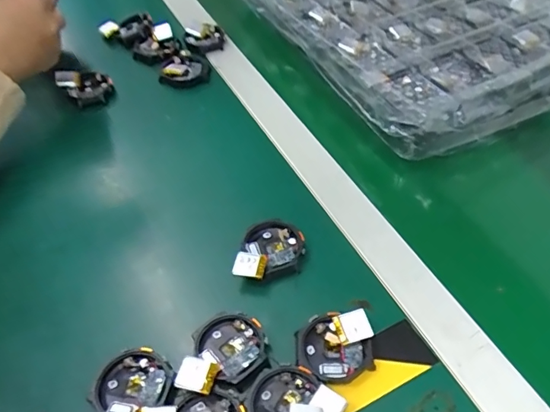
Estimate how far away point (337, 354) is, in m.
0.316
